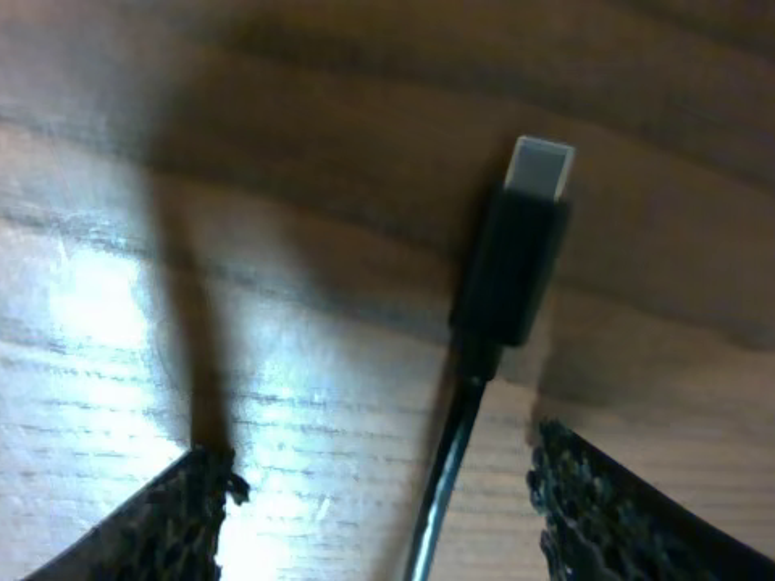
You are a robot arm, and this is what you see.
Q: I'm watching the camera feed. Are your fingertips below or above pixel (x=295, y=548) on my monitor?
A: In the 2D image, the fingertips are above pixel (x=295, y=548).
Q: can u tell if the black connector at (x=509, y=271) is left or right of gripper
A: Going by the photo, right.
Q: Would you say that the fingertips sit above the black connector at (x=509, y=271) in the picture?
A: No.
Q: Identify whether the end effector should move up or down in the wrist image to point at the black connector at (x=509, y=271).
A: In the picture, up.
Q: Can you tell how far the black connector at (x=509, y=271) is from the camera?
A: 82 mm.
